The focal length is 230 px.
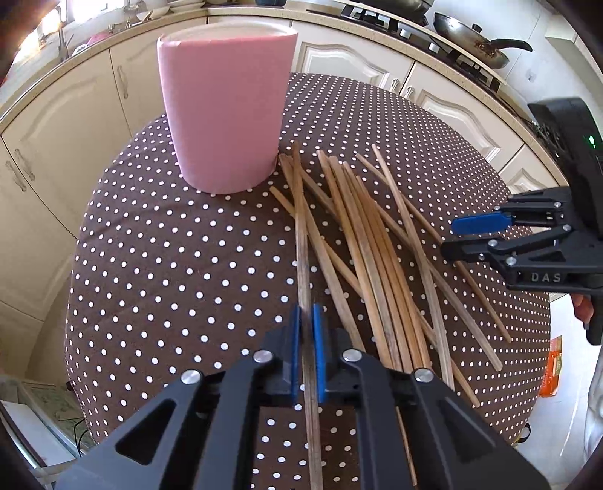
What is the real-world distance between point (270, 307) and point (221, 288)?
0.097 ft

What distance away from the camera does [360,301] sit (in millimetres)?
134

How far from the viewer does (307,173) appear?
0.171 metres

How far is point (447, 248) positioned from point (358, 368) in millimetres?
139

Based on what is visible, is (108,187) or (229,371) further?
(108,187)

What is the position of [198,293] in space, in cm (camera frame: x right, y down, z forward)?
(-5.9, 2.4, 12.1)

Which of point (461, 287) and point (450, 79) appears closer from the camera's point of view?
point (461, 287)

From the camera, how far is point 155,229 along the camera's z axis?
133 millimetres

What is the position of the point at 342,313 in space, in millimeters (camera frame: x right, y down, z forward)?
(22, 35, 126)

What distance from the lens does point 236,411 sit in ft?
0.166

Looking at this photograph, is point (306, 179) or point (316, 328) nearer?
point (316, 328)

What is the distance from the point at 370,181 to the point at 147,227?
0.177 metres

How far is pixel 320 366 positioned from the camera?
0.077m

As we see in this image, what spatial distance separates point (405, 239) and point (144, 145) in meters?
0.245

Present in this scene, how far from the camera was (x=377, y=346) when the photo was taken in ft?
0.394

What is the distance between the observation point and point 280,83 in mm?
100

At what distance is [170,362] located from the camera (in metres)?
0.098
